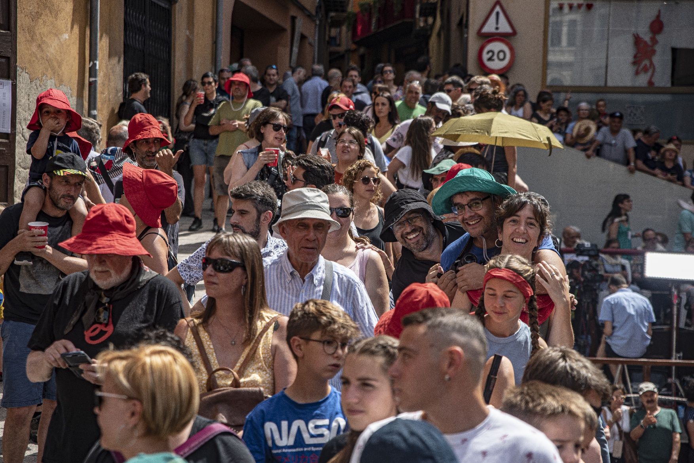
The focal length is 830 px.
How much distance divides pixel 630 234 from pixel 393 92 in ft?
16.1

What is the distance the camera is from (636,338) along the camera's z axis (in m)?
11.3

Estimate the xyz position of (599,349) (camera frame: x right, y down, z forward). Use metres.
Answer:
(3.45, 1.61, 11.41)

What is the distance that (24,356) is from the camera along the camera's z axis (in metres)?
4.78

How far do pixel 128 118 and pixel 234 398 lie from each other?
6.99 meters

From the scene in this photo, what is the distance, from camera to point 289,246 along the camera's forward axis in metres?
4.42

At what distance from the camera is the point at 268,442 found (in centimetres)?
326

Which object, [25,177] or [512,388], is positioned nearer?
[512,388]

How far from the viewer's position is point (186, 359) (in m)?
2.78

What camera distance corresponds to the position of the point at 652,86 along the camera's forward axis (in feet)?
60.0

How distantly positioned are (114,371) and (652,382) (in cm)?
1109

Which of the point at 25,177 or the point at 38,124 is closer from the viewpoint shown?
the point at 38,124

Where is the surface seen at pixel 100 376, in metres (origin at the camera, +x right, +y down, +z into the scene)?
(-0.78, 0.46, 2.64)

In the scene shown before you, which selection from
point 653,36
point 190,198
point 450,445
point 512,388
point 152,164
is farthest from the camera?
point 653,36

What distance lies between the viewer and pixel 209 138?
1080cm

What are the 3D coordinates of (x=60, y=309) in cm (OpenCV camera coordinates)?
(-128, 35, 373)

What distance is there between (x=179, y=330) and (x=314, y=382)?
2.37 ft

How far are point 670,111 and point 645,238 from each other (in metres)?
5.02

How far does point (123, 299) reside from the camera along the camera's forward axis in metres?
3.73

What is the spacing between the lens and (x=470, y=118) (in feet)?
25.8

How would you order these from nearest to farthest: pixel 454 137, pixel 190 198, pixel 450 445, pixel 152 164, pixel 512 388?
pixel 450 445
pixel 512 388
pixel 152 164
pixel 454 137
pixel 190 198

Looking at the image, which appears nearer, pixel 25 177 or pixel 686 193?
pixel 25 177

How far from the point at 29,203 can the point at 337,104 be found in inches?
170
